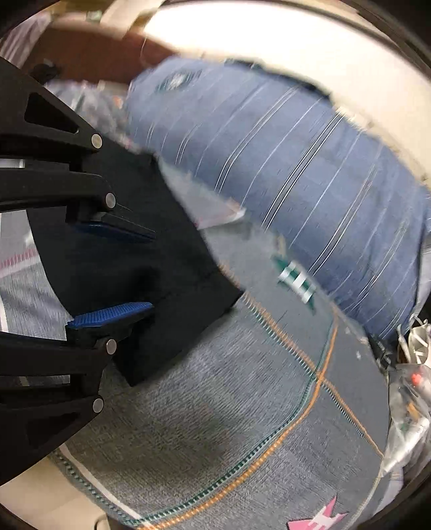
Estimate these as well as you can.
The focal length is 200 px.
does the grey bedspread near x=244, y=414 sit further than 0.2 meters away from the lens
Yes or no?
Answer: no
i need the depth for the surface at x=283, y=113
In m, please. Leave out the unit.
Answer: 0.40
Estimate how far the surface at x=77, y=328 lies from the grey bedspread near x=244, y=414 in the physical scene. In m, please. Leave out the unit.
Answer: 0.13
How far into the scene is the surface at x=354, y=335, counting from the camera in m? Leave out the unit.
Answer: 0.28
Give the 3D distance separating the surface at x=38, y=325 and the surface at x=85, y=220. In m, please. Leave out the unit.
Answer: 0.10
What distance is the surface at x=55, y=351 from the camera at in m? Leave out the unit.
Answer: 0.05
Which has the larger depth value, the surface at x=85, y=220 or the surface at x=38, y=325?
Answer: surface at x=38, y=325
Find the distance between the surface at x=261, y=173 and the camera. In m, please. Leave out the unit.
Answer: 0.44
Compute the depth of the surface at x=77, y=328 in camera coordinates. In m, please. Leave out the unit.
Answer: 0.06
